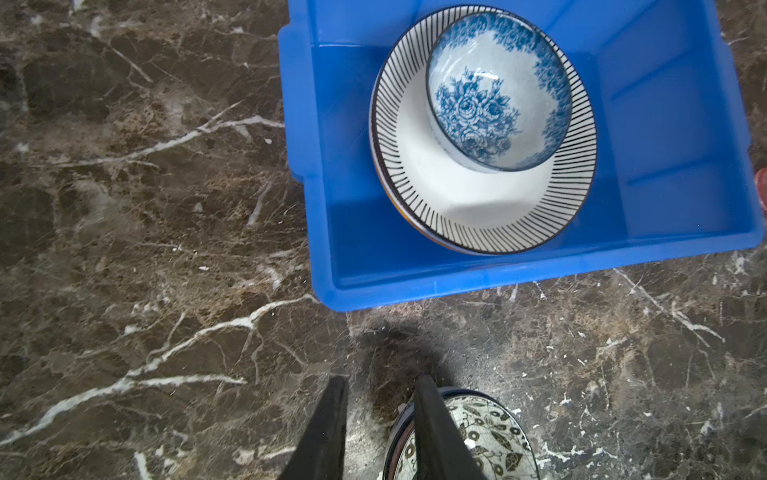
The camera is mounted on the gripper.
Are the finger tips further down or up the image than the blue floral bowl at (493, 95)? down
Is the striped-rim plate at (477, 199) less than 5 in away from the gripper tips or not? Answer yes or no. no
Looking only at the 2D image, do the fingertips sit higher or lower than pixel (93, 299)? lower
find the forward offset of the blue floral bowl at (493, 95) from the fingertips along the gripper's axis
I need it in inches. 8.2 in
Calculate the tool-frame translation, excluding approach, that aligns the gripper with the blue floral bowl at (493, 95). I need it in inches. 4.2 in to the right; 3.5 in up
